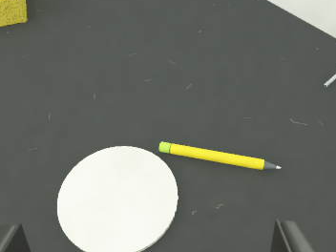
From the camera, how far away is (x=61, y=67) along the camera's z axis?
0.33 metres

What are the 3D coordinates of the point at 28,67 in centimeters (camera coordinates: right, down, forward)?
(-14.3, -6.0, 33.0)

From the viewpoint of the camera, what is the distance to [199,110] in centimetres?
28.7

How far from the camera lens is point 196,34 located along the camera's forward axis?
0.36 meters

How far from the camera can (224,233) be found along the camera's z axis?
21.5 cm

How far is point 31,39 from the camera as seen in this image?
1.181 feet

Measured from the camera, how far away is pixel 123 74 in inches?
12.59

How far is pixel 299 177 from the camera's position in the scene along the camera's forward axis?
24.1cm

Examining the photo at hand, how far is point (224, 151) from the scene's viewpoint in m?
0.26

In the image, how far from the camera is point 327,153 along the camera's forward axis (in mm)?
254
